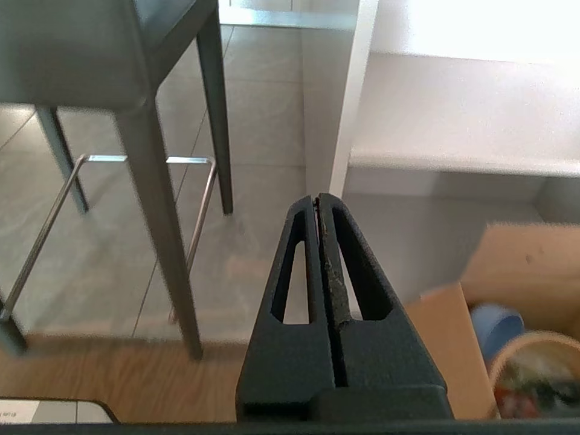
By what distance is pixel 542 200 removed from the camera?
0.95 m

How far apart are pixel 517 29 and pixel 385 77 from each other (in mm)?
266

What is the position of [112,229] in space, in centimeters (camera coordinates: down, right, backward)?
(3.2, -47.1, -103.2)

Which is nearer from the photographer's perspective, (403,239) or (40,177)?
(403,239)

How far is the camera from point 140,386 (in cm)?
74.2

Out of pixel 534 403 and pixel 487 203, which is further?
pixel 487 203

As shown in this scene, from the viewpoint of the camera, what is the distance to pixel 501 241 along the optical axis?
56.5cm

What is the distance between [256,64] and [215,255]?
1.16 meters

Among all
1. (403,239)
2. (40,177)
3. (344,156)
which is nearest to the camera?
(344,156)

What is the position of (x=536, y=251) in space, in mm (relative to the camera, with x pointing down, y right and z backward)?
(50, 368, -579)

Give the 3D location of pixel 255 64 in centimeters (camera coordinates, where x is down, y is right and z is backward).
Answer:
(-71.3, -15.9, -181.3)

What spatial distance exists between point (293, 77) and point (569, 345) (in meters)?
1.44

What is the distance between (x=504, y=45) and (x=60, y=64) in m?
0.72

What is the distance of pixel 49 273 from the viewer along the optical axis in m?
0.92

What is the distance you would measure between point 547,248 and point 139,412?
74.3 cm

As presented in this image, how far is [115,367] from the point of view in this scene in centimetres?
76.7

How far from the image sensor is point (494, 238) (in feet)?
1.83

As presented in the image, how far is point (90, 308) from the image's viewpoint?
2.809ft

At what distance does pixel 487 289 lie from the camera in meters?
0.64

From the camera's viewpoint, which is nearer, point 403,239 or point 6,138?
point 403,239

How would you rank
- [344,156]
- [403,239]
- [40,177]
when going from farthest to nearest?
[40,177]
[403,239]
[344,156]

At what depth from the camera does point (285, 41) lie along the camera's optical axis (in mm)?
2022

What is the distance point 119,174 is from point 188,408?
0.76 meters
